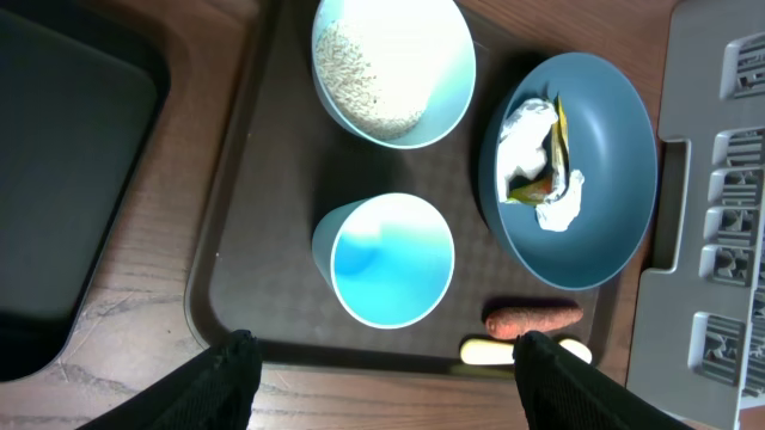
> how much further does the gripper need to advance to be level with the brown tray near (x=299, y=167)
About 192mm.
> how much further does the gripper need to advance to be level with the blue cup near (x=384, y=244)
About 183mm.
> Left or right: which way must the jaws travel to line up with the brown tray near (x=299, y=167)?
Left!
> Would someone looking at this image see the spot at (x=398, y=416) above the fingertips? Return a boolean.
False.
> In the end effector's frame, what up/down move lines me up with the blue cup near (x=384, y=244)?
Down by 76mm.
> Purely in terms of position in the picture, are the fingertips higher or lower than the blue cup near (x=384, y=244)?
Lower.
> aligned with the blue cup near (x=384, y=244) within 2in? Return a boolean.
false
